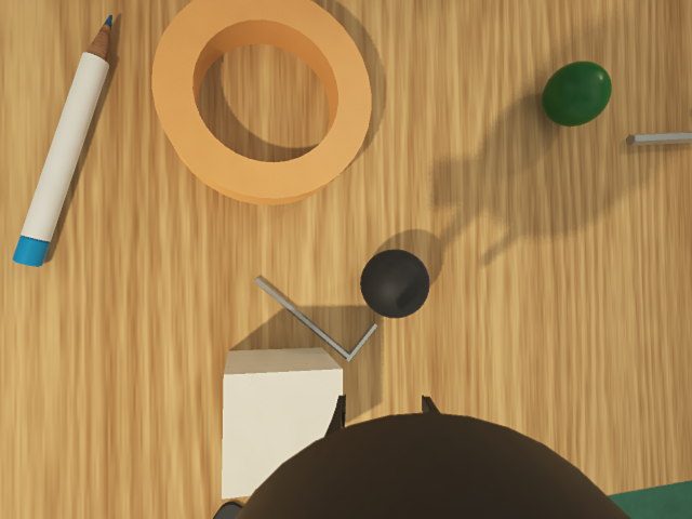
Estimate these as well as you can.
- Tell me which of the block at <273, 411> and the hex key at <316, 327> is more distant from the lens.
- the hex key
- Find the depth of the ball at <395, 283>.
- about 21.6 centimetres
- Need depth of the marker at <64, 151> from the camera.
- about 20.3 centimetres
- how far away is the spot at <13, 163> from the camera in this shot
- about 20.8 centimetres
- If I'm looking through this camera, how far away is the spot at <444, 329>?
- about 26.4 centimetres
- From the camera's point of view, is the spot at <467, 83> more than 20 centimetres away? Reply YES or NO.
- YES
